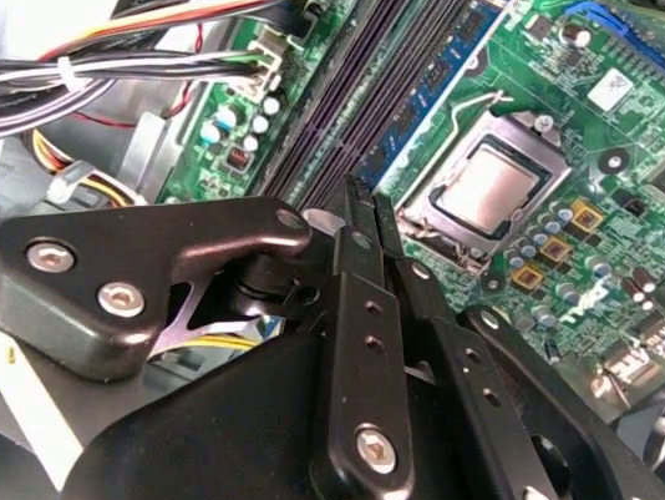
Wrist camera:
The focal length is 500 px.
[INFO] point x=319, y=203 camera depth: 21.4 cm
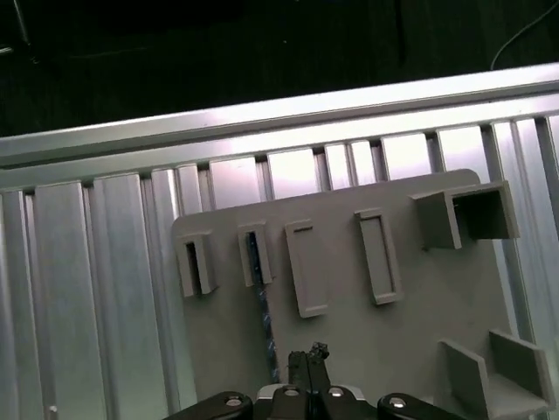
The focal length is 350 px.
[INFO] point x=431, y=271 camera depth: 22.6 cm
